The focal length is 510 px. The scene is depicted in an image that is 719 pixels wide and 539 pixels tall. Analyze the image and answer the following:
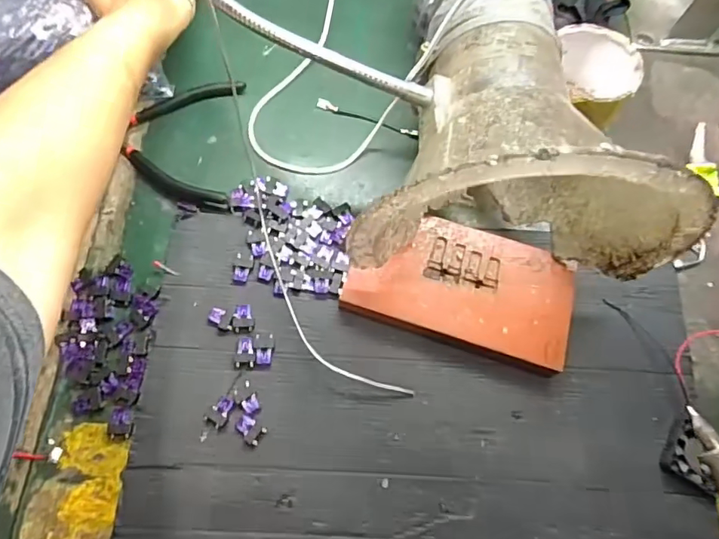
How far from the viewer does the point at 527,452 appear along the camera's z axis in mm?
382

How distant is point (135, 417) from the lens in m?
0.370

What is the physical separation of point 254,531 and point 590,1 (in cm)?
55.0

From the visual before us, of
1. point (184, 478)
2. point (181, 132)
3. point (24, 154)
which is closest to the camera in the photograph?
point (24, 154)

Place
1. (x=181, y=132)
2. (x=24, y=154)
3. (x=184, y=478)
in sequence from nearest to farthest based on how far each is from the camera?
(x=24, y=154), (x=184, y=478), (x=181, y=132)

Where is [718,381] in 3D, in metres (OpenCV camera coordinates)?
(0.275, 0.085, 0.410)

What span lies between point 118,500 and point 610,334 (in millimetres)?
383

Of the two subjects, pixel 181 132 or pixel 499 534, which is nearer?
pixel 499 534

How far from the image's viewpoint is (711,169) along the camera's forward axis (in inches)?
17.83

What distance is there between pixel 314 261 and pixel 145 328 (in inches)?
5.47

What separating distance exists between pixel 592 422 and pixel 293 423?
22.1 centimetres

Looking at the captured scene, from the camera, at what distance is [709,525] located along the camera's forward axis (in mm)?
357

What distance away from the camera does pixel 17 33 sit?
0.395 meters

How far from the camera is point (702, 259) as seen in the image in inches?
17.25

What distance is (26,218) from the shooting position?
24.5 cm

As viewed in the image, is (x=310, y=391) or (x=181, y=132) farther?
(x=181, y=132)

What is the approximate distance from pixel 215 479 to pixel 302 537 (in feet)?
0.233

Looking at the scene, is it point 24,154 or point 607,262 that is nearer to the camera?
point 24,154

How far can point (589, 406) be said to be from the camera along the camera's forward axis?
0.395m

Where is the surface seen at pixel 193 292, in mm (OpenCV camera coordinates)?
(-132, 17, 401)

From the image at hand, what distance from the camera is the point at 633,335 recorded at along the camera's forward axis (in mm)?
410

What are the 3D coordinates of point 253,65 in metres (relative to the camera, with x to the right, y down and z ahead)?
(-0.103, -0.198, 0.480)

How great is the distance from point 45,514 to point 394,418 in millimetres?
244
